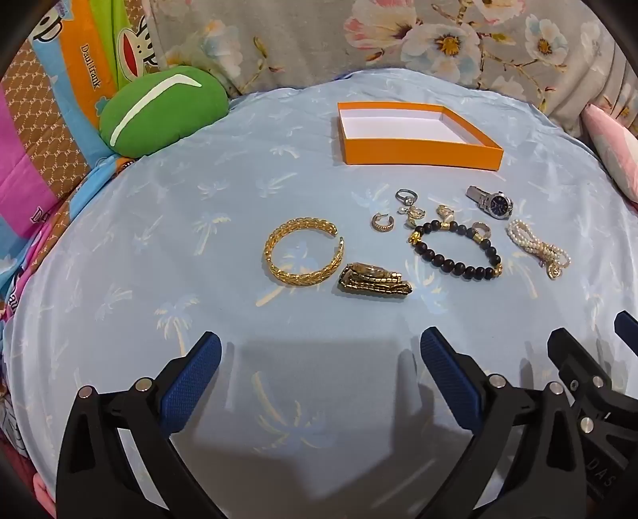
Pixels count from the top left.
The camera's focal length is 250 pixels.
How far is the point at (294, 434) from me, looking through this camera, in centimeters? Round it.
10 cm

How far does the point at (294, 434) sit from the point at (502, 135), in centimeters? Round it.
54 cm

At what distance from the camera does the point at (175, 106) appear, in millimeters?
429 mm

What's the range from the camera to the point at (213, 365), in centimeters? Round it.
10 cm

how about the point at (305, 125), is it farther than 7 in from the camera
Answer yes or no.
yes

